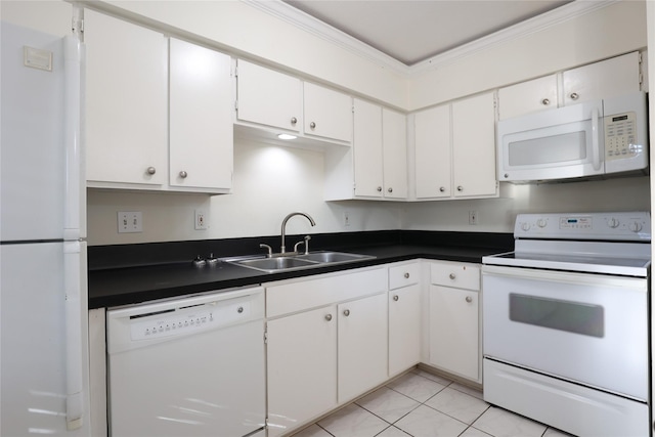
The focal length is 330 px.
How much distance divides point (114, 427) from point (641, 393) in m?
2.19

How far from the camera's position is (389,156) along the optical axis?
107 inches

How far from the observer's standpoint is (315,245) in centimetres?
255

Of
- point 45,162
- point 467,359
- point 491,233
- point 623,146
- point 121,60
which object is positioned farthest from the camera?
point 491,233

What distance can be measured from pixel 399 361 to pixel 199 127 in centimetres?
191

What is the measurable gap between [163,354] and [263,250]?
1.07 meters

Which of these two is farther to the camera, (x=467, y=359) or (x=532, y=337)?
(x=467, y=359)

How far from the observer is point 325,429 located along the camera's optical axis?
1812 millimetres

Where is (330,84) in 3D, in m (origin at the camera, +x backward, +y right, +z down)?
(-2.23, 0.02, -0.91)

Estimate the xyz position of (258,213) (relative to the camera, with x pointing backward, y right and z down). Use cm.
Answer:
(-224, -47, -3)

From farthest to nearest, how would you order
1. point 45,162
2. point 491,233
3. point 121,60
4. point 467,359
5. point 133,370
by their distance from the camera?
point 491,233, point 467,359, point 121,60, point 133,370, point 45,162

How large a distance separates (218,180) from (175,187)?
8.4 inches

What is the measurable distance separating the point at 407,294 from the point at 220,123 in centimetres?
161

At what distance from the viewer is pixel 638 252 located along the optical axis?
178 cm

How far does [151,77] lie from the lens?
1511 mm

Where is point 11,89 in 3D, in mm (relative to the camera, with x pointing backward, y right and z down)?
(-855, -820, -335)

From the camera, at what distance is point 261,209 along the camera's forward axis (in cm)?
226

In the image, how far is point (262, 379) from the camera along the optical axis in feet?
4.99

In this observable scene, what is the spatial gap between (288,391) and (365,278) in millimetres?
748

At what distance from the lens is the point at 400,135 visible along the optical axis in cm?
282

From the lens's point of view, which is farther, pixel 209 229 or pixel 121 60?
pixel 209 229

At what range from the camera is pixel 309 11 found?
205cm

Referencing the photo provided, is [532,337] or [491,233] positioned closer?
[532,337]
